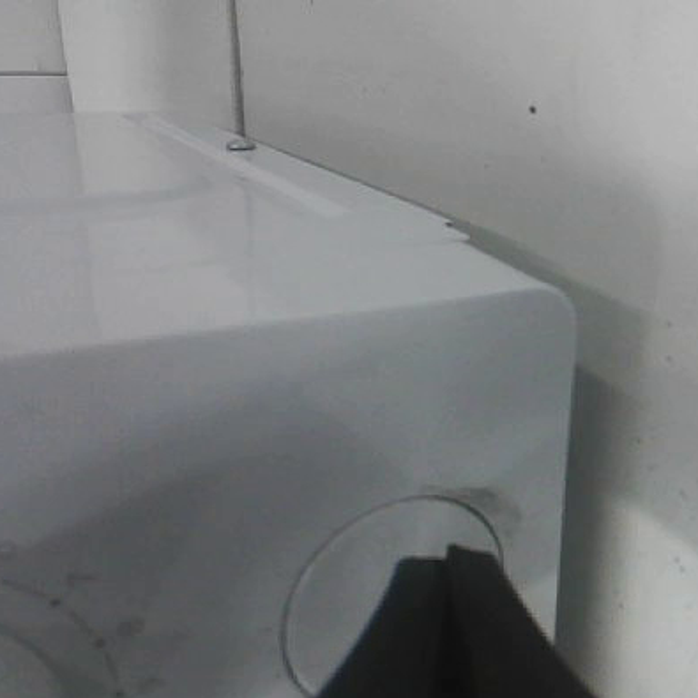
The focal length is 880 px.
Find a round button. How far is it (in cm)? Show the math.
Position in the image: (350, 582)
Endpoints: (283, 644), (468, 507)
Apparent size = √((468 − 283)² + (644 − 507)²) = 230 px
Physical size ≈ 3.3 cm
Depth = focal length × physical size ÷ apparent size = 880 × 3.3 ÷ 230 = 12.6 cm
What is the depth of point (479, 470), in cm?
13.3
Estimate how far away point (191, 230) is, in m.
0.160
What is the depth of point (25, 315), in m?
0.110
